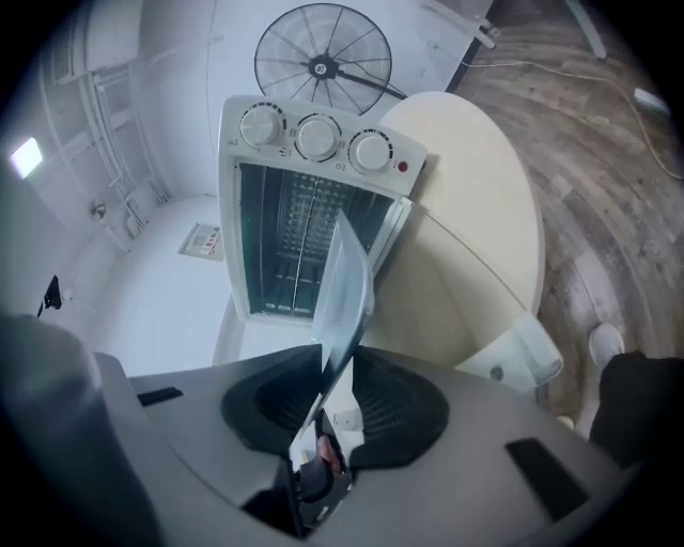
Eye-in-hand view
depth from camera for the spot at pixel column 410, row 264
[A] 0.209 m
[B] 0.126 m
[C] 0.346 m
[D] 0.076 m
A
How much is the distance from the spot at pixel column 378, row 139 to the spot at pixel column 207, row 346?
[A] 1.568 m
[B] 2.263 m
A
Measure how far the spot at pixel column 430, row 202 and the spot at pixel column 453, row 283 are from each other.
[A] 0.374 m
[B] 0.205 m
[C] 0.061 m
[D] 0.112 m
D
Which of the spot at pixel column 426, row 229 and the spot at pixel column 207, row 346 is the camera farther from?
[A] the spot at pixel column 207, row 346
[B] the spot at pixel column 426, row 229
A
